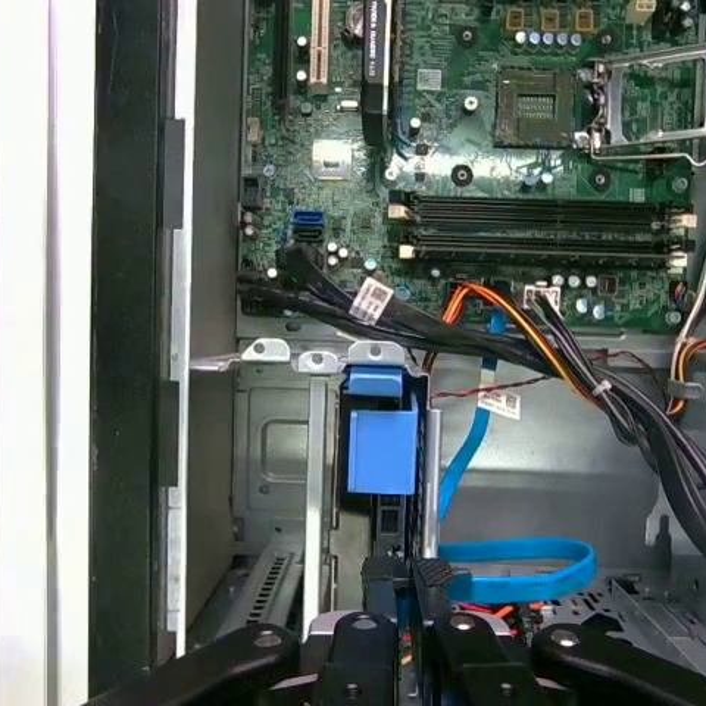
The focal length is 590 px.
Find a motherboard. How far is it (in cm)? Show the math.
Location: (419, 138)
Opposite edges: (242, 152), (692, 167)
Apparent size = √((692 - 242)² + (167 - 152)²) = 450 px
True size ≈ 24.6 cm
Depth = focal length · true size / apparent size = 590 · 24.6 / 450 = 32.3 cm
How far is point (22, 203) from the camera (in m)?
0.344
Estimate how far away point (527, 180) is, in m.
0.312
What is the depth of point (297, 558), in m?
0.322
